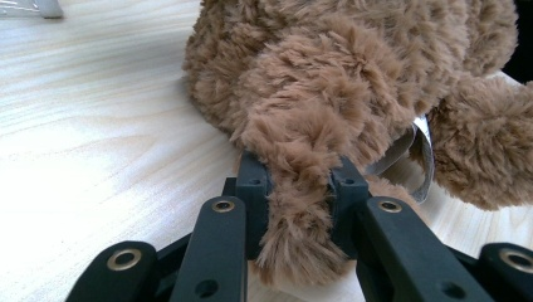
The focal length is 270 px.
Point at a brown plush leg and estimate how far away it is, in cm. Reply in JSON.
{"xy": [482, 118], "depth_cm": 12.7}
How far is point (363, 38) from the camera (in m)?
0.090
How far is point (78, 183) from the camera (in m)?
0.110
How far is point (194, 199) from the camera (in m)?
0.121
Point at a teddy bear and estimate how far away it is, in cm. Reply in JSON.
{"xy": [317, 73], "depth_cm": 8.9}
